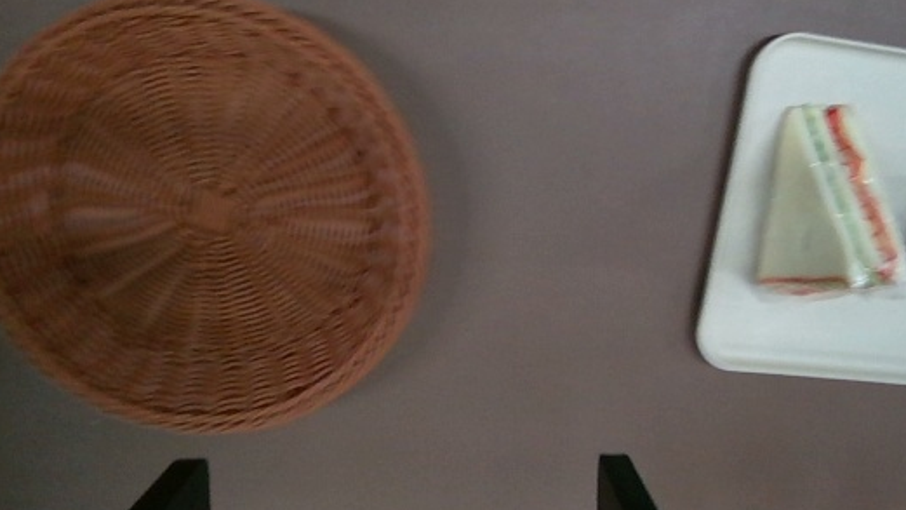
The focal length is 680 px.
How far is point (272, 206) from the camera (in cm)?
46.8
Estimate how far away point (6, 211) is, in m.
0.433
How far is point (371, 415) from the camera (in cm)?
52.4
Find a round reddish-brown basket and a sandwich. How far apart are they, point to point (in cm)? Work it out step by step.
Round reddish-brown basket: at (183, 202), depth: about 46.1 cm
Sandwich: at (826, 202), depth: about 46.6 cm
Offset in the image plane: about 44.4 cm
Depth offset = 46.6 - 46.1 = 0.5 cm
Total distance = sqrt(offset in the image plane^2 + depth offset^2) = sqrt(44.4^2 + 0.5^2) = 44.4 cm
